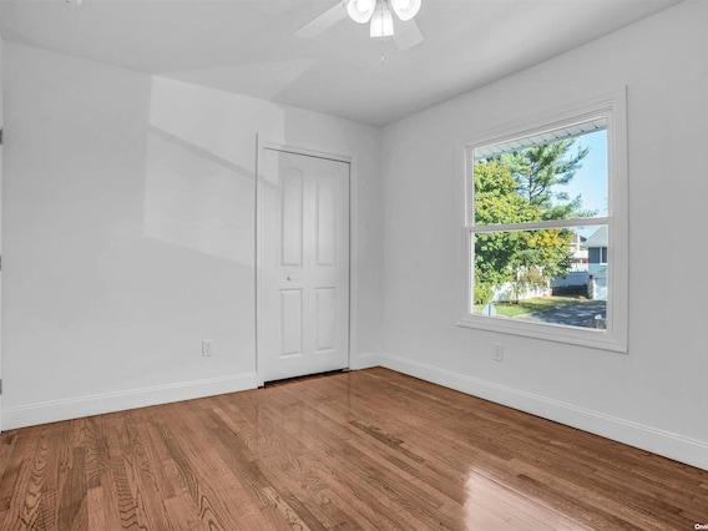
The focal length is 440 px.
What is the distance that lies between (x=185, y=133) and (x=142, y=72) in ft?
1.65

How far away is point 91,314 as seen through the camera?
298 centimetres

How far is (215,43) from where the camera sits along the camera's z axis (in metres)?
2.76

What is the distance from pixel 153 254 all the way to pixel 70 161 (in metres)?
0.82

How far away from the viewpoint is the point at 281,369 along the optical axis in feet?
12.9

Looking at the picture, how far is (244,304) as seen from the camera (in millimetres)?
3648

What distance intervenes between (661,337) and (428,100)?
97.3 inches

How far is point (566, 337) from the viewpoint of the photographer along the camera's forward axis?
2.96 meters

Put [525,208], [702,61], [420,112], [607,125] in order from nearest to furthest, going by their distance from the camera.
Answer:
[702,61] < [607,125] < [525,208] < [420,112]

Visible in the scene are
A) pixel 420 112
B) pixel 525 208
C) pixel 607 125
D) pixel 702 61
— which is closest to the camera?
pixel 702 61

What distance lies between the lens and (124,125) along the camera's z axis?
311cm

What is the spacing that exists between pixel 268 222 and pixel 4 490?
248 centimetres

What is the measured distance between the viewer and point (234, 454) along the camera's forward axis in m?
2.40

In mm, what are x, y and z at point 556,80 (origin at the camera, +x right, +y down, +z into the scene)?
(1373, -1257, 3017)

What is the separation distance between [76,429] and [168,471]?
38.2 inches

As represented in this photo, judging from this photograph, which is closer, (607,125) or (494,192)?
(607,125)

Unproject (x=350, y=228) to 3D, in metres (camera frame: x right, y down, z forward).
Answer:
(-0.04, -0.37, 4.35)

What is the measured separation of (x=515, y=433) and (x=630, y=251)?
1.31 metres

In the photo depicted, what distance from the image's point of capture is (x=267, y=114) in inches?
149

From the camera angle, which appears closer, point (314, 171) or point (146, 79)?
point (146, 79)

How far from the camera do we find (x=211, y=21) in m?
2.51

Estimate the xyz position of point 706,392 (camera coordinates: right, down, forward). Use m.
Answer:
(1.83, 0.66, 2.34)
